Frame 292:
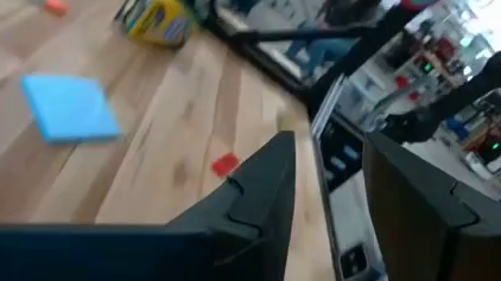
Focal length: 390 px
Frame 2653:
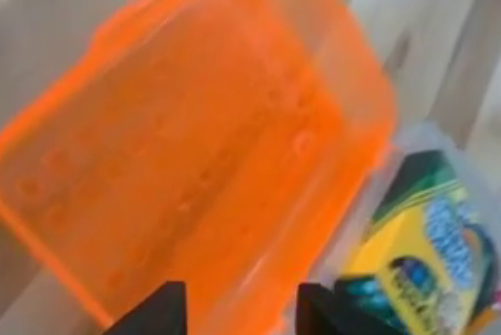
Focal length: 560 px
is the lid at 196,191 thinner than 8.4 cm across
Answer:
nope
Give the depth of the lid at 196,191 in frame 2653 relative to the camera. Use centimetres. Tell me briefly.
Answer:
27.3 cm or so.
